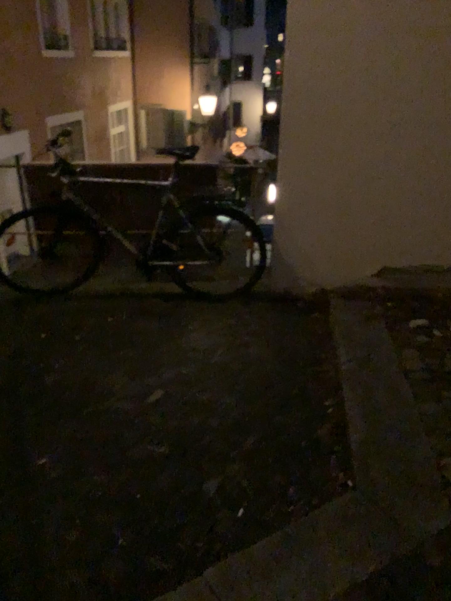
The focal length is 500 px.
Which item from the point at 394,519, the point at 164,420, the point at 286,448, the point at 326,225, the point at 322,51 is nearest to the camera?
the point at 394,519

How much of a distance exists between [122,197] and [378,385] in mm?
2025

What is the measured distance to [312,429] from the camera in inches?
89.6

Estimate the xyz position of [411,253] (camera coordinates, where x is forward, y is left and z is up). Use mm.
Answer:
(3303, -1221, 264)

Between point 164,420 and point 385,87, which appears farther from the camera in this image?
point 385,87

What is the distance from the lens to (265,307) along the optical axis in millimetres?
3443

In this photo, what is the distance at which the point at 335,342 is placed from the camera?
9.61 feet

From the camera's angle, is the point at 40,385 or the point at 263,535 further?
the point at 40,385

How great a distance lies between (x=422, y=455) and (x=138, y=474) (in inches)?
44.3

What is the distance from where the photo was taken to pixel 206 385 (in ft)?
8.61

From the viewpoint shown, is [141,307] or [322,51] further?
[141,307]

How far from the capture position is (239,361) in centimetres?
284

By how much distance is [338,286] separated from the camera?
11.3 ft

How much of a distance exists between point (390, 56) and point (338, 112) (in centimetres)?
40

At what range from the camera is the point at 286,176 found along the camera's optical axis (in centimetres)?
319

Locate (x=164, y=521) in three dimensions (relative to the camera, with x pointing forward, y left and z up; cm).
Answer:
(182, 22, -82)

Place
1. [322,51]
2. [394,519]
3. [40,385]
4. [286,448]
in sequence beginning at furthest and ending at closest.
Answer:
1. [322,51]
2. [40,385]
3. [286,448]
4. [394,519]

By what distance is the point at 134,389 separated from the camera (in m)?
2.57

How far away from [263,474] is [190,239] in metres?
1.80

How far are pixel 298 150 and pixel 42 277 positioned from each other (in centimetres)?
196

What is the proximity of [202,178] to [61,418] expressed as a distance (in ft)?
5.92

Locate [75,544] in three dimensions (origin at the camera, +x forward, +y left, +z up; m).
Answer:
(1.74, 0.51, -0.86)

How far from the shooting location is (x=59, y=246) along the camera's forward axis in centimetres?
351
